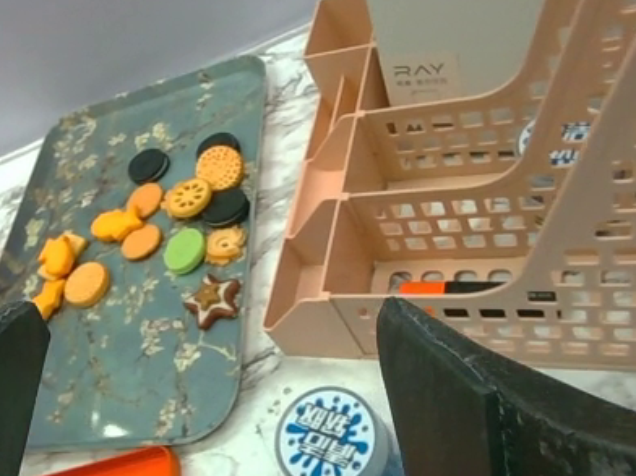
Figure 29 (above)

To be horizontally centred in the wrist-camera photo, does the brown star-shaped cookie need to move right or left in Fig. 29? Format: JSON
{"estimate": "right"}
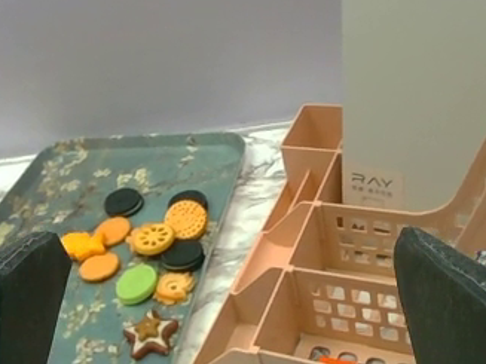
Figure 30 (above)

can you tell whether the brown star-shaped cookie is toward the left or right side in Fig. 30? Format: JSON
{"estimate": "left"}
